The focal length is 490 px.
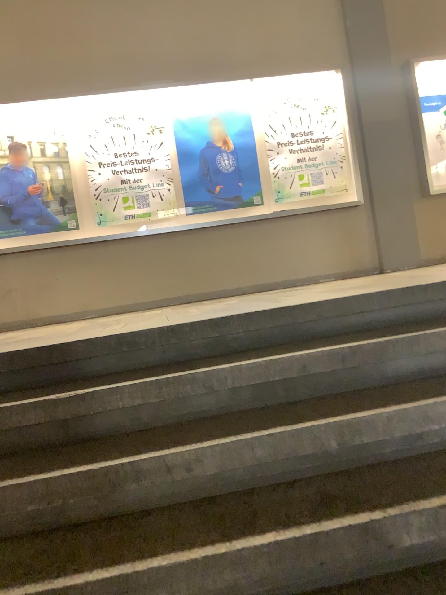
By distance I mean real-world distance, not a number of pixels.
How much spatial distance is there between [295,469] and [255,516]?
26 cm

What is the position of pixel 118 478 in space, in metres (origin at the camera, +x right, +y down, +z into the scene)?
(-0.30, 0.54, 1.41)

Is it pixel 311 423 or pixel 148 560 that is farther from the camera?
pixel 311 423

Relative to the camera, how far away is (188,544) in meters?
1.18

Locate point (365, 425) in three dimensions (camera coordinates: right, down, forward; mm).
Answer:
(436, 410, 1507)

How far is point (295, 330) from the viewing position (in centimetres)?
208

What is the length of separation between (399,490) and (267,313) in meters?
0.93

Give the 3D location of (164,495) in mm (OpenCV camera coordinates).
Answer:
(-167, 598, 1447)

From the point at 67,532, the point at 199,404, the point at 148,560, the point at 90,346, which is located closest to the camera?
the point at 148,560

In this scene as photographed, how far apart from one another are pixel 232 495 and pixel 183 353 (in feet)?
2.32

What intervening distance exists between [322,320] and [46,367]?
3.75 feet

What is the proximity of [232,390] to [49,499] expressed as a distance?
677mm

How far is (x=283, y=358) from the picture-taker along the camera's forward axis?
1.78 meters

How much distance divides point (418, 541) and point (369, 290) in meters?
1.14

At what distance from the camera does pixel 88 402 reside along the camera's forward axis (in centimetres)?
169

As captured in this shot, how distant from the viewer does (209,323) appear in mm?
2045

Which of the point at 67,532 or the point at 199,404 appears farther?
the point at 199,404

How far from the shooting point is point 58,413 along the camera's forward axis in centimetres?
168

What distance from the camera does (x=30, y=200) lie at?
4906 millimetres

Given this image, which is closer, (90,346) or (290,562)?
(290,562)

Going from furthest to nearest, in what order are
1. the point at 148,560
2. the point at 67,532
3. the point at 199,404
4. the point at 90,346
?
the point at 90,346
the point at 199,404
the point at 67,532
the point at 148,560

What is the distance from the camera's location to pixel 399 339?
1863 mm

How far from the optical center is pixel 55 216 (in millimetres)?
4973
